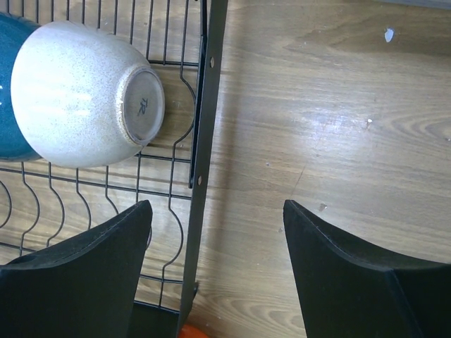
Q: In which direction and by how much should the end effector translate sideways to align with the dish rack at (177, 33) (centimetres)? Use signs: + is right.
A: -4.1
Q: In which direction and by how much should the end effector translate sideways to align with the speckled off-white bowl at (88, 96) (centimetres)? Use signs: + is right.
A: -8.4
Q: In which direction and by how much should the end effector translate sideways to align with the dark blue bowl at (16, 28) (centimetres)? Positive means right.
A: -14.6
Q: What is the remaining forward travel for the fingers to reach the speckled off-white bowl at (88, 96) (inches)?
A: 2.8
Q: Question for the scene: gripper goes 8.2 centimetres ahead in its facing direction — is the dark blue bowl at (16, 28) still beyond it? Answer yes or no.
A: yes
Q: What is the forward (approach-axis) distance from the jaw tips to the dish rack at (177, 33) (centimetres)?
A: 19.7
